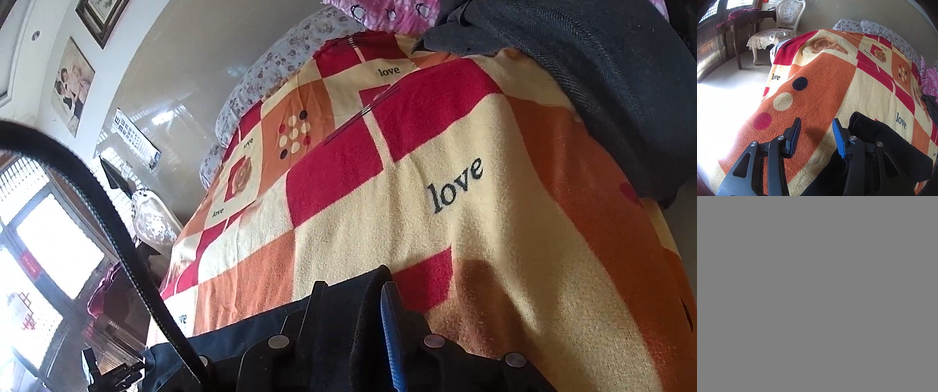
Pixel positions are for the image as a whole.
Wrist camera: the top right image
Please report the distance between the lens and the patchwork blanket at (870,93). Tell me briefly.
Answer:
Close to 18.6 centimetres.
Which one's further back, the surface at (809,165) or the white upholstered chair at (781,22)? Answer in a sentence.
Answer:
The white upholstered chair at (781,22), it's more distant.
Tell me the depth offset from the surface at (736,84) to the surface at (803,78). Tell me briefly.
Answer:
-63.2 centimetres, approximately.
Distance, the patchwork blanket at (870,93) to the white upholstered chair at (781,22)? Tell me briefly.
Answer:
approx 143.2 centimetres
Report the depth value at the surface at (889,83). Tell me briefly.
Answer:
Close to 20.4 centimetres.
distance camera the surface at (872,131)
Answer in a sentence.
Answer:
Its depth is about 12.7 centimetres.
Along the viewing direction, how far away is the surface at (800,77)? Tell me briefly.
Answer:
18.3 centimetres from the camera.
